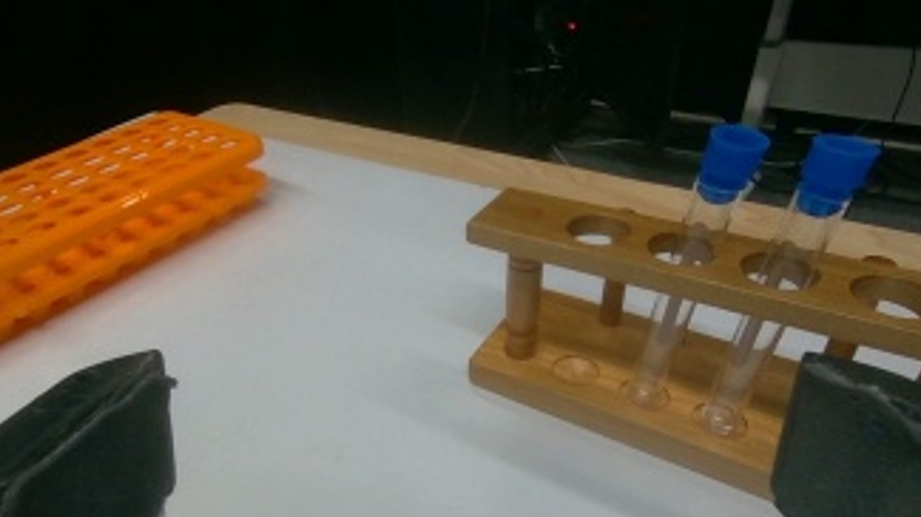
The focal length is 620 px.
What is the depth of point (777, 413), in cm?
24.0
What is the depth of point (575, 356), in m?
0.276
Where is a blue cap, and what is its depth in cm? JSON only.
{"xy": [737, 146], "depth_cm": 17.9}
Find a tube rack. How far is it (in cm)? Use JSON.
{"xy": [558, 353], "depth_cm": 27.8}
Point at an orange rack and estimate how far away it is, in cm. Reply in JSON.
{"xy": [29, 237], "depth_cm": 34.3}
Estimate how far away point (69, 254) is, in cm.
37.5
